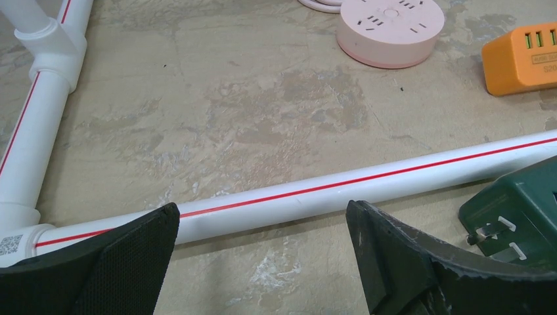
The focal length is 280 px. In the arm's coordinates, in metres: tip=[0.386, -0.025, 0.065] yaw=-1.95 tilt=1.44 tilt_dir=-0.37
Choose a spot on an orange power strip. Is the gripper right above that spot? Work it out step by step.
Orange power strip: at (519, 56)
Going straight down, the gripper lands at: (274, 238)
Error right in the image ~ 0.197 m
Error up in the image ~ 0.131 m
Image right, in the arm's axes = (cos(yaw), sin(yaw)) = (cos(-1.95), sin(-1.95)) = (-0.370, -0.929)
Image up, in the arm's axes = (-sin(yaw), cos(yaw)) = (0.929, -0.370)
Move = error right * image right + error up * image up = 0.197 * (-0.370, -0.929) + 0.131 * (0.929, -0.370) = (0.049, -0.231) m
Target = tip + move = (0.386, -0.025) + (0.049, -0.231) = (0.435, -0.256) m
Distance to move = sqrt(0.049**2 + (-0.231)**2) = 0.236 m
Lined up (within 0.02 m)? 0.236 >= 0.02, so no
